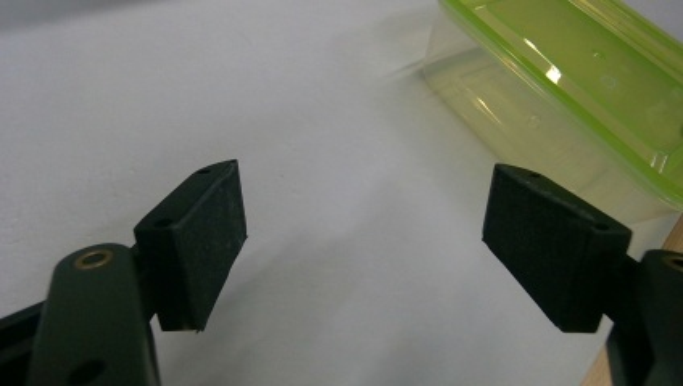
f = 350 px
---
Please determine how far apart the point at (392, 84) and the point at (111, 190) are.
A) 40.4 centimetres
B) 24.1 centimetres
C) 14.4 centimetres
C
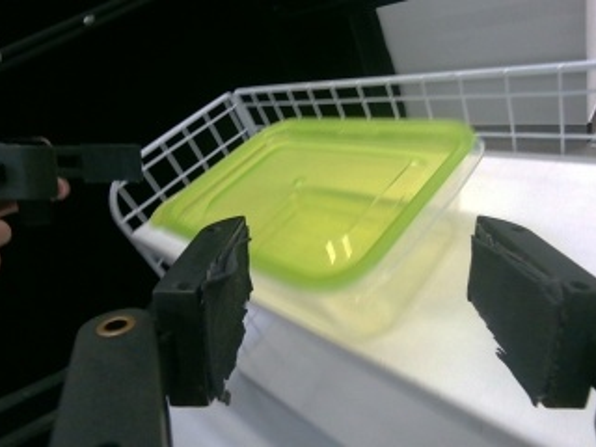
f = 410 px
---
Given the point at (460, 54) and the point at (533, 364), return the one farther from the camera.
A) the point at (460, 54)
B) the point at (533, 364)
A
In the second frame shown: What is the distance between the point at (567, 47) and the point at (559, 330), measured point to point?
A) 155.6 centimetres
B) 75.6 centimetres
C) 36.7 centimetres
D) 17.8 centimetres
A
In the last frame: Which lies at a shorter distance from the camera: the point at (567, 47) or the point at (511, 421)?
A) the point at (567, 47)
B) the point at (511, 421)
B
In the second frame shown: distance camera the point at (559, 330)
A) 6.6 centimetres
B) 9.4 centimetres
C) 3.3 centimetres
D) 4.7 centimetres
A
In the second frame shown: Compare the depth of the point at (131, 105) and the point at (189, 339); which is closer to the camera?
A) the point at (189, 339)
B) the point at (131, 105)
A
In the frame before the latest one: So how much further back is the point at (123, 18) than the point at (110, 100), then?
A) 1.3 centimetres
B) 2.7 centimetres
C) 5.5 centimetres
B
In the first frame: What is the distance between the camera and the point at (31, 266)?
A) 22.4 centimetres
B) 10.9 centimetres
B
